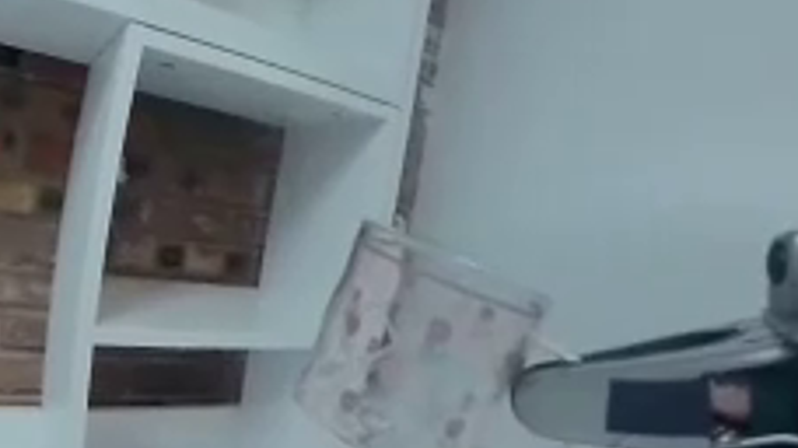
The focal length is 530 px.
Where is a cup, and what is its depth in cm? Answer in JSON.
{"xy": [425, 341], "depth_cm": 19.4}
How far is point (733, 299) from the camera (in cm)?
59.7
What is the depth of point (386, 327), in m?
0.199
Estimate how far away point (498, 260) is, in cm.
87.0
